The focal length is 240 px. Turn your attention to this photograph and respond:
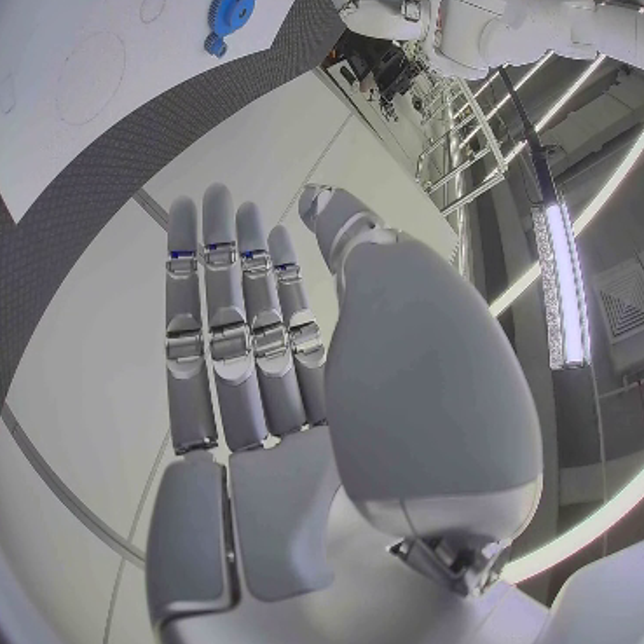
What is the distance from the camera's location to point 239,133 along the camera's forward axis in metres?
0.994

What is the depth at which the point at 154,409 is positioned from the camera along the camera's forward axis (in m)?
1.036

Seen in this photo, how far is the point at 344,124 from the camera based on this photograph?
1.200 metres

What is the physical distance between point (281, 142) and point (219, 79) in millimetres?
987

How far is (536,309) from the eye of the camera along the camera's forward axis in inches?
67.38

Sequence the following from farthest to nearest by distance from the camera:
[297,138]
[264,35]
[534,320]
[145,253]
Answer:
[534,320]
[297,138]
[145,253]
[264,35]

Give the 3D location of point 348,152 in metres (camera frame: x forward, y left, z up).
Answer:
(1.241, -0.141, 0.798)

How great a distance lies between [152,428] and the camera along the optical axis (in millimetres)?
1034

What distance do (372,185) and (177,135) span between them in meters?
1.205

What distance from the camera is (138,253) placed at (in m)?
0.835

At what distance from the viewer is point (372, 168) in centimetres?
126.1

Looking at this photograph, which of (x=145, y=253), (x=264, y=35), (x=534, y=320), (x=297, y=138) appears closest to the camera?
(x=264, y=35)

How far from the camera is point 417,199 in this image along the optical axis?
4.240 feet

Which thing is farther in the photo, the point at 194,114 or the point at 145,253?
the point at 145,253

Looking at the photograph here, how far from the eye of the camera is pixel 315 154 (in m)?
1.234

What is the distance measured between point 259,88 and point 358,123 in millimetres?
1017

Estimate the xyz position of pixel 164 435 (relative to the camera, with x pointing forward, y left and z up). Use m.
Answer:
(1.079, 0.836, -0.496)

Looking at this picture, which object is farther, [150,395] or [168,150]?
[150,395]

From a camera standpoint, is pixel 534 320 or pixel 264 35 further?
pixel 534 320

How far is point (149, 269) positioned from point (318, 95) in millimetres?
1133

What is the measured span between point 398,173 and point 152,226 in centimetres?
133.1

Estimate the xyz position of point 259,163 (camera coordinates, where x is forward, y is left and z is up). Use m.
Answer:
(1.105, 0.345, 0.653)

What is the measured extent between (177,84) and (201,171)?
35.53 inches
